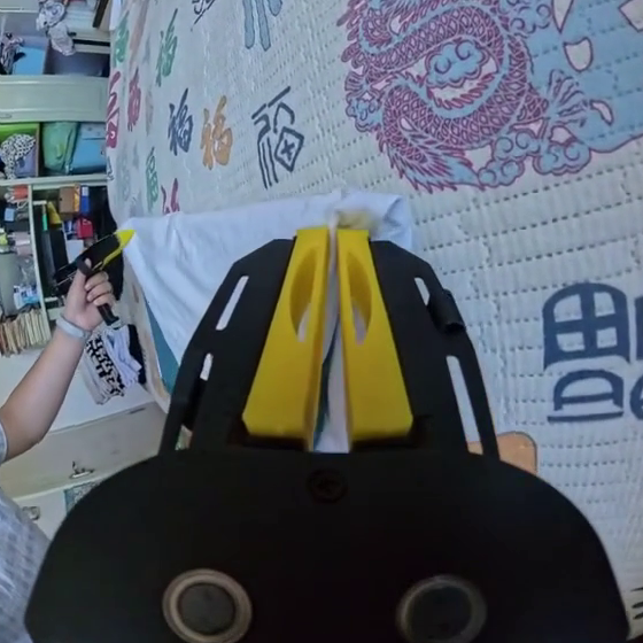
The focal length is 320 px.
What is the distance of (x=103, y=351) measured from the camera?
73.3 cm

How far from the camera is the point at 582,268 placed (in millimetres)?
95

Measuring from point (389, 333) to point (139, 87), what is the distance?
25.00 inches

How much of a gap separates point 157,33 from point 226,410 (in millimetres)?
551

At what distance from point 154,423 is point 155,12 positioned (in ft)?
9.01

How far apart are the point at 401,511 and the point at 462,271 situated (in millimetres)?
107

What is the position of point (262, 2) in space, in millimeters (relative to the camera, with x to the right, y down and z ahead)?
(-49, -232, 160)

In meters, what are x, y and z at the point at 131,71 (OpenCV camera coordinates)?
(-0.404, -0.477, 0.459)

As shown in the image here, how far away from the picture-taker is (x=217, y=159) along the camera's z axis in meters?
0.25

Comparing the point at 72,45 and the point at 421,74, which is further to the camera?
the point at 72,45

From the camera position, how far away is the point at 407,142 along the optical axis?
0.13 metres

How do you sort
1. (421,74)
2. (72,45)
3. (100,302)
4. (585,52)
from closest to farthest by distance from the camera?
(585,52)
(421,74)
(100,302)
(72,45)

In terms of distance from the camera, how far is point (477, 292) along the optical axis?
12.9cm

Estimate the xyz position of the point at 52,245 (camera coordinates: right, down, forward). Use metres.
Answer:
(-1.957, -0.421, 1.838)

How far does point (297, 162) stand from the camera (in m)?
0.18

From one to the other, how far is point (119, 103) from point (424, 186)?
2.655 feet

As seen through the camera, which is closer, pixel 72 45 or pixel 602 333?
pixel 602 333

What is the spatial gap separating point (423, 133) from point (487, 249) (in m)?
0.06

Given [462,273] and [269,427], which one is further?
[462,273]

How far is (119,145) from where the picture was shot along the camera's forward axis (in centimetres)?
59.2

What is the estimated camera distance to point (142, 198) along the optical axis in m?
0.48

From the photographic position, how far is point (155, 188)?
0.41m

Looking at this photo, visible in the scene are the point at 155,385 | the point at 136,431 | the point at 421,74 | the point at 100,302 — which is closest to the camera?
the point at 421,74
